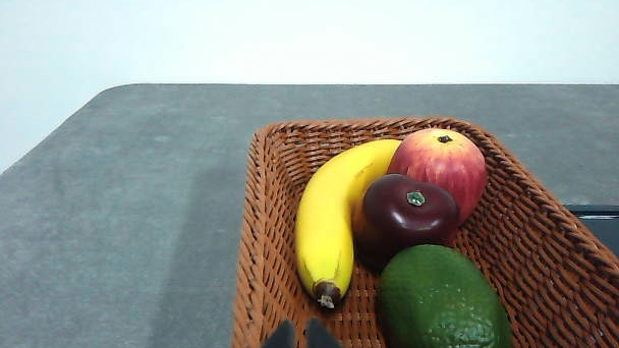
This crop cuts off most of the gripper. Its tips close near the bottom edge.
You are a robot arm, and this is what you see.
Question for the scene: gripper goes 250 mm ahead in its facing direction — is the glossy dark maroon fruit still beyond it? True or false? False
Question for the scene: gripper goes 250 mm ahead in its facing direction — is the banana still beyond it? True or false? False
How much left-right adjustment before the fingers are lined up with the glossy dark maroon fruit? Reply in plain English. Roughly 63 mm to the right for the glossy dark maroon fruit.
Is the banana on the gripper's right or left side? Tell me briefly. Right for the banana.
